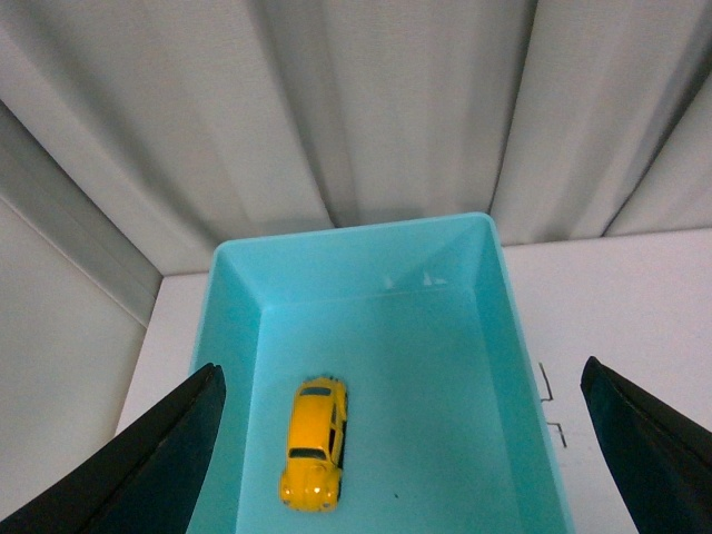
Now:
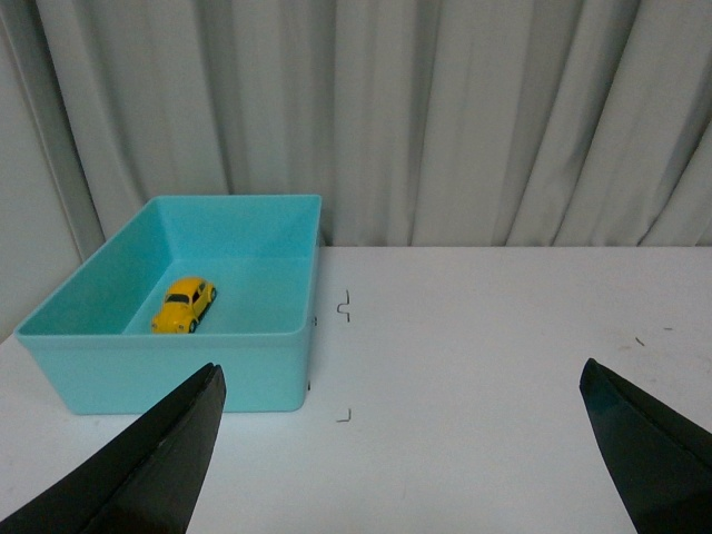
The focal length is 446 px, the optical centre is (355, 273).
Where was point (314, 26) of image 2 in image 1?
out of view
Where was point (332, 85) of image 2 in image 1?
out of view
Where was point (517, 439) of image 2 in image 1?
out of view
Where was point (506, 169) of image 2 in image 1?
out of view
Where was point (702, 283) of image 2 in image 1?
out of view
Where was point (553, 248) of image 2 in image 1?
out of view
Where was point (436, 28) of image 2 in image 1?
out of view
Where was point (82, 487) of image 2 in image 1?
on the gripper
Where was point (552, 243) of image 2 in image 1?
out of view
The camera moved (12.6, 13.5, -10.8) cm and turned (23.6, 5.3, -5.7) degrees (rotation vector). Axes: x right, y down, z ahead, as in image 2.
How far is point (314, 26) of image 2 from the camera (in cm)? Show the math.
Match in image 1: out of view, so can't triangulate
Estimated depth ≈ 51.3 cm
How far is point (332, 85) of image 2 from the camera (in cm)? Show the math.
Match in image 1: out of view, so can't triangulate
Estimated depth ≈ 54.9 cm
